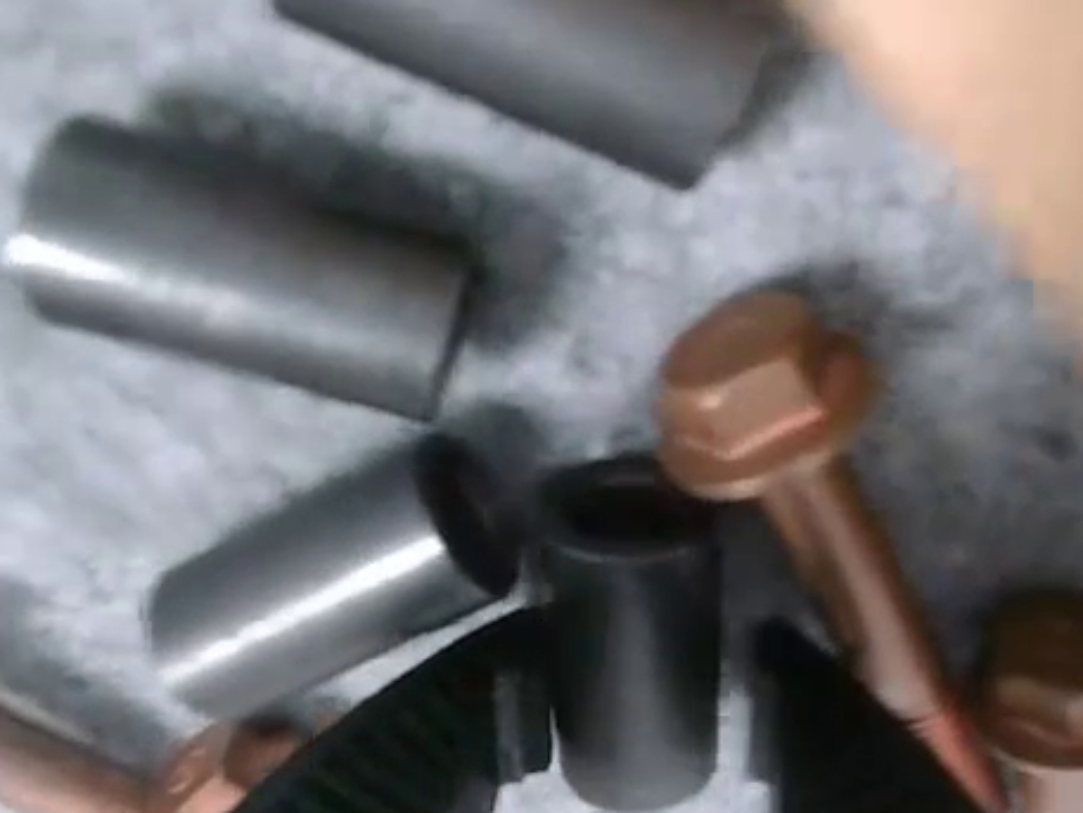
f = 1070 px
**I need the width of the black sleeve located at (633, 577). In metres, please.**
0.016 metres

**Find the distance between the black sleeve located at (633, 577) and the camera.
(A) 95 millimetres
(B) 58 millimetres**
A

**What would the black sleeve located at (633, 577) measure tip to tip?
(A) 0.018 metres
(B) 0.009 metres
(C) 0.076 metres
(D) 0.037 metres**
D

